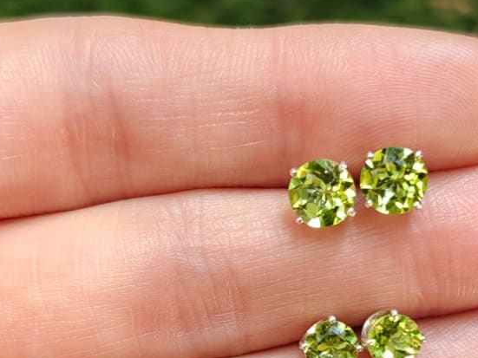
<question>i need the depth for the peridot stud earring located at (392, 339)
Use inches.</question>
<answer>The camera is 5.2in from the peridot stud earring located at (392, 339).</answer>
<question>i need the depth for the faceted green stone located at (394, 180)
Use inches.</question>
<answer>The camera is 5.1in from the faceted green stone located at (394, 180).</answer>
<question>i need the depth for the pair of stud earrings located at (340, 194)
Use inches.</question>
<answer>The camera is 5.2in from the pair of stud earrings located at (340, 194).</answer>
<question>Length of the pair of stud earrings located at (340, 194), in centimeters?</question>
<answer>Estimated 1.3cm.</answer>
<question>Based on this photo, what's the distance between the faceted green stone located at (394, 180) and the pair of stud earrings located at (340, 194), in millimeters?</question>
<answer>roughly 5mm</answer>
